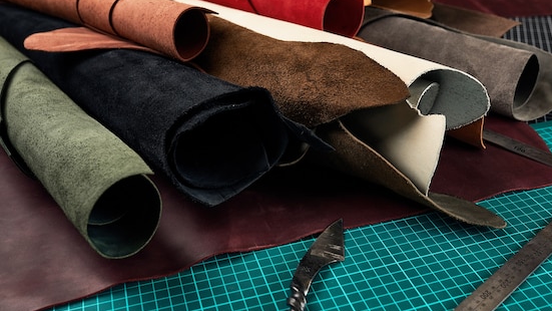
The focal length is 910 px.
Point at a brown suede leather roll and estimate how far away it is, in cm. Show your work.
Pixel: (301, 73)
Edge pixels: (206, 49), (403, 99)
Size in the image = √((403 - 206)² + (99 - 49)²) = 203 px
Actual size ≈ 18.0 cm
Distance from the camera = focal length · actual size / size in the image = 910 · 18.0 / 203 = 80.7 cm
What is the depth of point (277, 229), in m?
0.783
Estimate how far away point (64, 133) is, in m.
0.753
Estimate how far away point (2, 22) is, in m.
1.005
